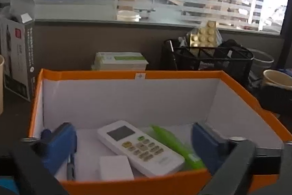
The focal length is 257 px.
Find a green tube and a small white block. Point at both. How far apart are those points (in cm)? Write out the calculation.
Green tube: at (176, 145), depth ≈ 35.1 cm
Small white block: at (115, 167), depth ≈ 29.7 cm
Offset across the image ≈ 8.4 cm
Depth offset = 35.1 - 29.7 = 5.4 cm
Total distance = √(offset across the image² + depth offset²) = √(8.4² + 5.4²) = 10.0 cm
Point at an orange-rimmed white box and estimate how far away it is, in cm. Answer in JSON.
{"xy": [134, 76], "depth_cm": 37.1}
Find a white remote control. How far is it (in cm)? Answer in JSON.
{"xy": [139, 147], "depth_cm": 33.4}
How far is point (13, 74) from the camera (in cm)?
43.5
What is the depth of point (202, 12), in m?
0.55
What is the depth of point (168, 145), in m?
0.36
